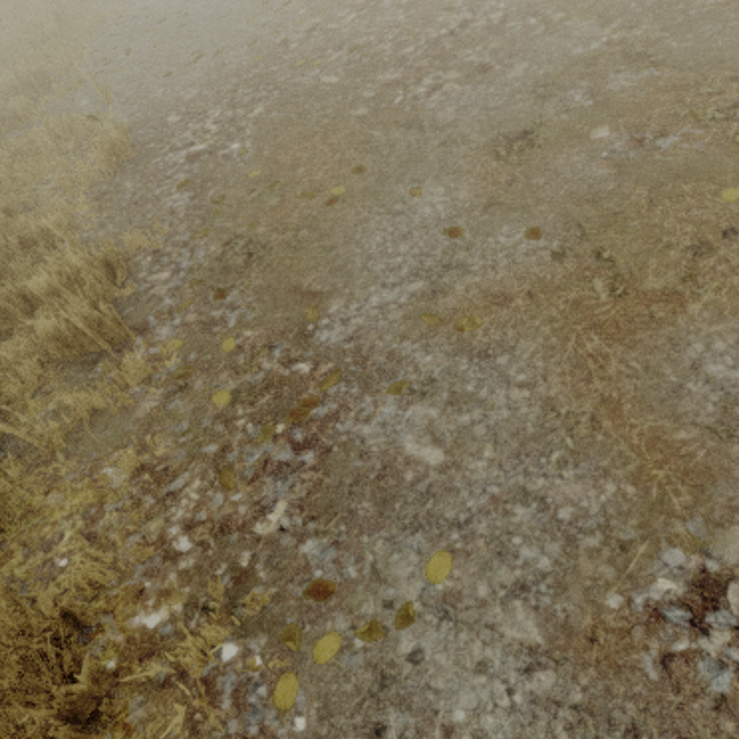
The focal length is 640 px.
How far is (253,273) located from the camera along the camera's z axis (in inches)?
189

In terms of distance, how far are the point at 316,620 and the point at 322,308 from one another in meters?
2.10

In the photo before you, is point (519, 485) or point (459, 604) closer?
point (459, 604)

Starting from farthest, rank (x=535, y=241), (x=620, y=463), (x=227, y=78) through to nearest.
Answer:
(x=227, y=78) → (x=535, y=241) → (x=620, y=463)

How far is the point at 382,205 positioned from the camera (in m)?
4.84

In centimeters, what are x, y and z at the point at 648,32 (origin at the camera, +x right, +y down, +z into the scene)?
(236, -281, 530)

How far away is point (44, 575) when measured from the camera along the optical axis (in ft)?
11.4

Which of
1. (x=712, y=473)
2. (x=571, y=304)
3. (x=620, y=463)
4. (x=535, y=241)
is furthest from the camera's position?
(x=535, y=241)

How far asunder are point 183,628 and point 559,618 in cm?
159

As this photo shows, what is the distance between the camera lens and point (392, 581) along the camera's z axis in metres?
2.74

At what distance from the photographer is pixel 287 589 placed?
2.90 metres

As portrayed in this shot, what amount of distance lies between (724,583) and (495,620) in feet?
2.91

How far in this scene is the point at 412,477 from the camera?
10.1 feet

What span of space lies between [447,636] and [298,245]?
3.19 metres

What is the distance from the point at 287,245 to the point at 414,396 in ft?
6.56

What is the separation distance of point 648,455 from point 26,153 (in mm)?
7868

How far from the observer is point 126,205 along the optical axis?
20.7ft

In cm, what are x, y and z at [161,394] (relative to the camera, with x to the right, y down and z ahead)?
(-129, 17, 418)

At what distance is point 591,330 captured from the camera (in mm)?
3319

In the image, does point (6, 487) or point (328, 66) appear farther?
point (328, 66)

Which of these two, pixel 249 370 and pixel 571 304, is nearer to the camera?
pixel 571 304

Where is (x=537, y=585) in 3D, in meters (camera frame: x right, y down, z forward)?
(0.69, 0.89, 2.50)

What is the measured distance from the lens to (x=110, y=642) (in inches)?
120
